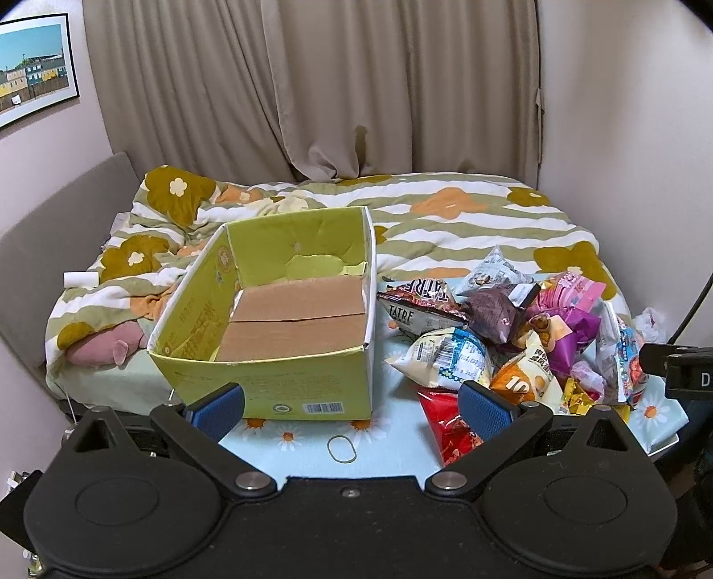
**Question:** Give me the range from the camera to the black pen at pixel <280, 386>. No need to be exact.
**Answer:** The camera can't see the black pen from here.

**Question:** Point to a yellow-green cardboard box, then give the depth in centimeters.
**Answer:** <285, 307>, 52 centimeters

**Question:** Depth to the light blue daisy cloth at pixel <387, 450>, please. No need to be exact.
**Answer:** Somewhere near 34 centimeters.

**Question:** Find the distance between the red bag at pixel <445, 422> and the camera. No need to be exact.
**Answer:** It's roughly 29 centimeters from the lens.

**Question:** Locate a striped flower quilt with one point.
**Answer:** <445, 222>

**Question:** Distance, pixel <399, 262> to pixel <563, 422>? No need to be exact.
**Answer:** Roughly 82 centimeters.

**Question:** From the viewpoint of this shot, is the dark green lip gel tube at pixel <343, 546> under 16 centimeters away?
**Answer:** I don't see the dark green lip gel tube anywhere in the frame.

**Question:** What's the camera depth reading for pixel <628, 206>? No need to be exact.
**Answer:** Estimated at 77 centimeters.

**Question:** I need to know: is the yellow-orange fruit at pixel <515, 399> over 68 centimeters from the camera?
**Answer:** I can't see the yellow-orange fruit here.

